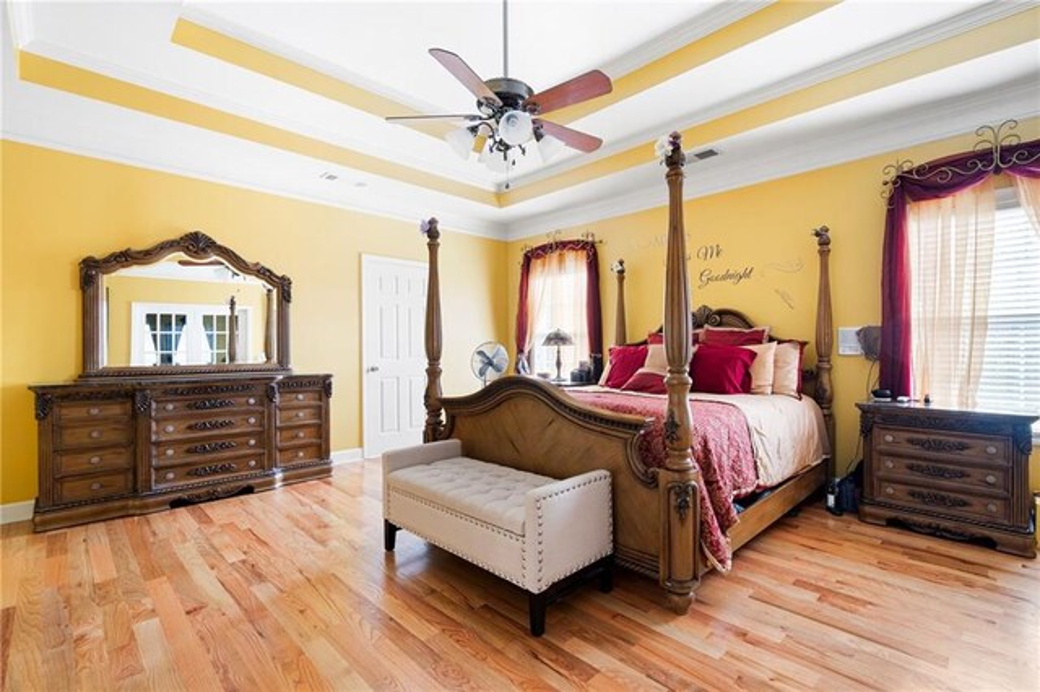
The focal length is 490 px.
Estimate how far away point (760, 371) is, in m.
3.48
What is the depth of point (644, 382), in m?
3.55
